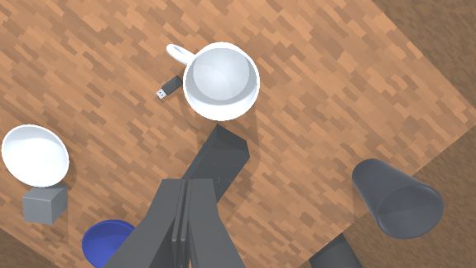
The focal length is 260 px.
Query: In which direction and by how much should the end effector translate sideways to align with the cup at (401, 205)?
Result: Maybe 297 millimeters right.
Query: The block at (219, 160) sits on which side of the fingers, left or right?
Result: Going by the photo, right.
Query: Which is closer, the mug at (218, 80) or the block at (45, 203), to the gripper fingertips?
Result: Should be the mug.
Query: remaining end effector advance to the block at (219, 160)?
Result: That'd be 237 millimeters.
